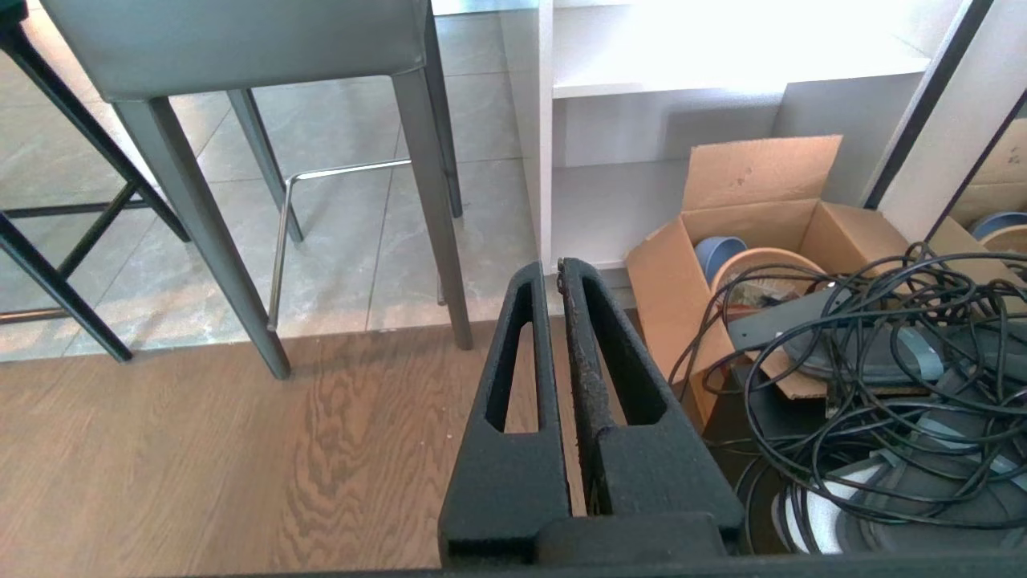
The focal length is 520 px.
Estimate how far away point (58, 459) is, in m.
0.854
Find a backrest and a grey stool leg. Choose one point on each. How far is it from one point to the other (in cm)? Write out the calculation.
Backrest: pixel (155, 46), depth ≈ 55.9 cm
Grey stool leg: pixel (148, 117), depth ≈ 61.7 cm
Offset across the image ≈ 7.6 cm
Depth offset = 61.7 − 55.9 = 5.8 cm
Distance = √(offset across the image² + depth offset²) = √(7.6² + 5.8²) = 9.6 cm
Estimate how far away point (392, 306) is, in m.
1.067
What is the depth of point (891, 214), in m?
0.833
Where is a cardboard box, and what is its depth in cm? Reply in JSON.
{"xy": [757, 179], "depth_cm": 82.6}
